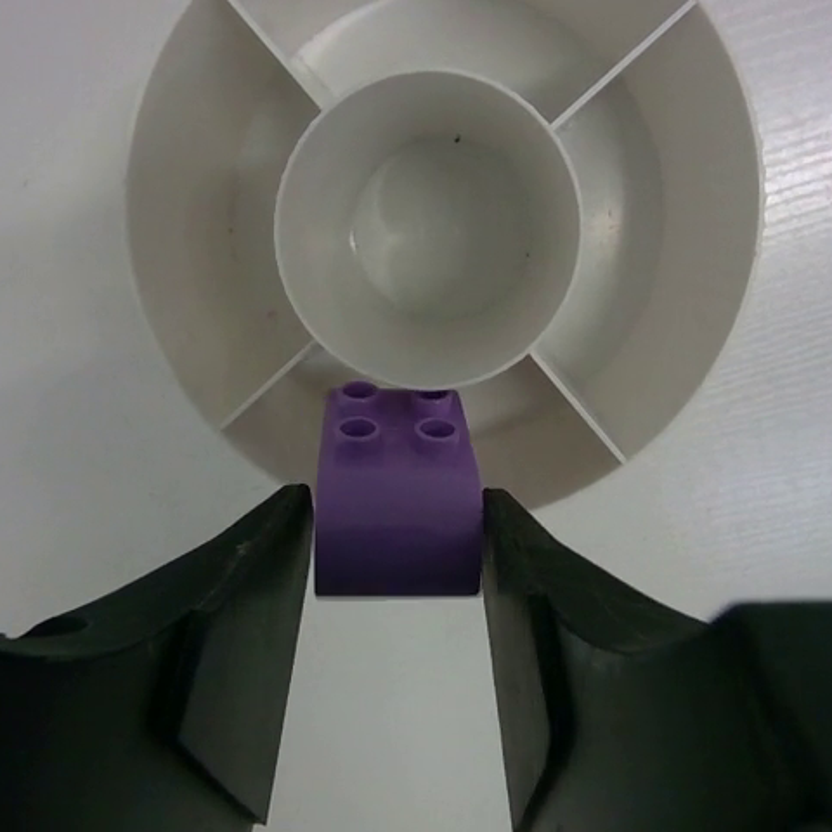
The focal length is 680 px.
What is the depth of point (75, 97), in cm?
24.4
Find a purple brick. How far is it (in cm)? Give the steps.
Location: (397, 501)
Edges: (316, 488), (481, 488)
Span in the image = 481 - 316 = 165 px
Physical span ≈ 3.3 cm
Depth = focal length * physical span / span in the image = 680 * 3.3 / 165 = 13.6 cm
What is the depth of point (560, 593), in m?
0.09
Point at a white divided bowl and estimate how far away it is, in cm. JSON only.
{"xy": [486, 198], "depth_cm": 22.2}
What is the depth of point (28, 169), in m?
0.25
